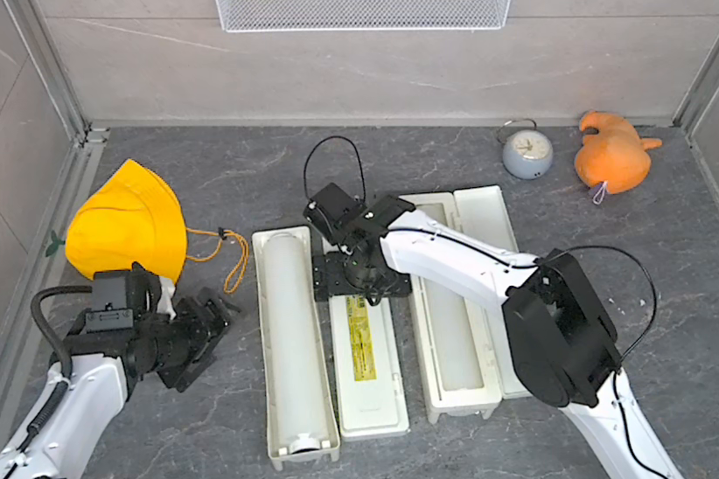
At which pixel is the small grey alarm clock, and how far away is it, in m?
(527, 152), 1.132 m
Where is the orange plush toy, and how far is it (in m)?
(615, 156), 1.077 m
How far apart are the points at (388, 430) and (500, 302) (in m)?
0.344
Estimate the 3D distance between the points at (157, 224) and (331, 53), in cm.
42.7
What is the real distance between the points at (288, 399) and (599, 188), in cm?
61.8
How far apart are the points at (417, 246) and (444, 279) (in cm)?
4.8
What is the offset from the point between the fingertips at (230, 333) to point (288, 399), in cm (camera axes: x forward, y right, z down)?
-4.1, 8.4, 7.7
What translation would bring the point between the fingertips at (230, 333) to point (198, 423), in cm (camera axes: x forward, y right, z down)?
-0.3, -4.4, 12.3
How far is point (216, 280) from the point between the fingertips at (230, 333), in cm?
15.7
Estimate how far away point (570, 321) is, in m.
0.626
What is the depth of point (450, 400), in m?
0.818
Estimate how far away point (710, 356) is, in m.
0.936
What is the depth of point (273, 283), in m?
0.949
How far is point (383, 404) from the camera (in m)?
0.858
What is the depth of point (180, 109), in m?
1.244
